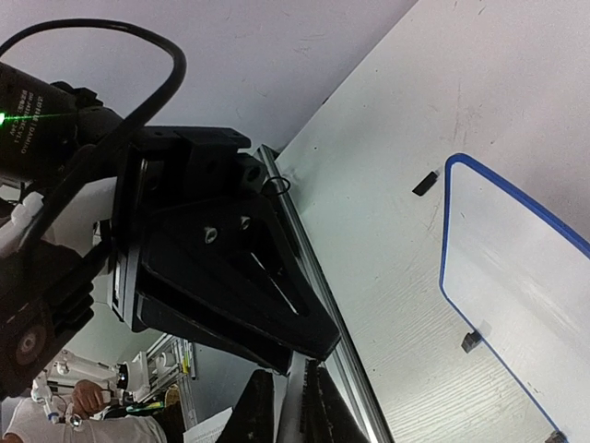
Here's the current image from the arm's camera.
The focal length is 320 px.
From the viewpoint of this photo, pixel column 94, row 391 is 71.8 cm away.
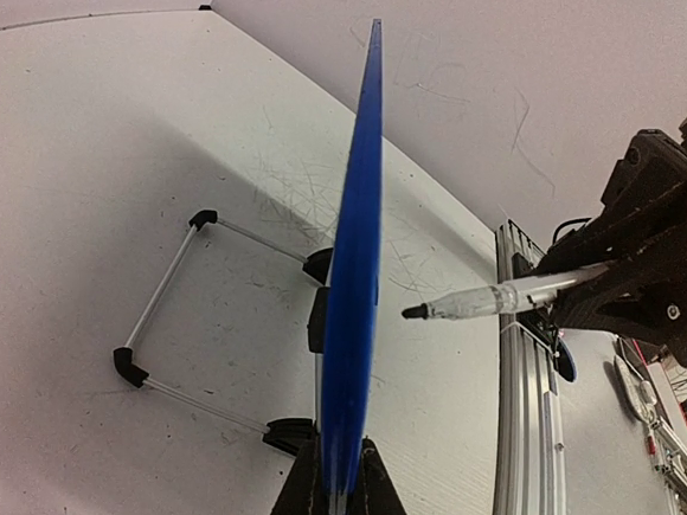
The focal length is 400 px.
From the viewpoint of this photo, pixel column 300, row 355 is 29.2 cm away.
